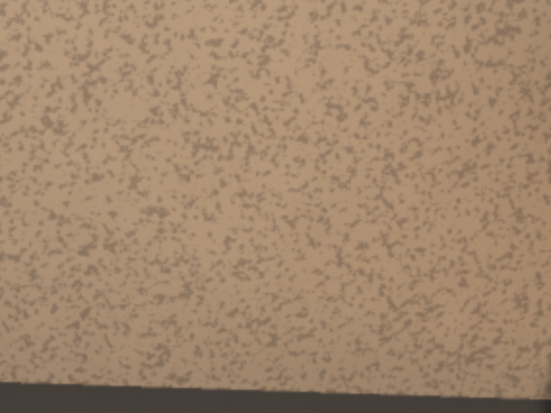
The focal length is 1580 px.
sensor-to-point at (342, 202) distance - 49.1 centimetres.
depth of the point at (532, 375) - 53.6 centimetres.
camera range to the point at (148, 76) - 45.9 centimetres.
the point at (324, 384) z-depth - 52.2 centimetres.
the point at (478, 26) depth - 47.1 centimetres.
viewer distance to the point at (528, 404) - 53.7 centimetres.
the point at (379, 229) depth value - 49.8 centimetres.
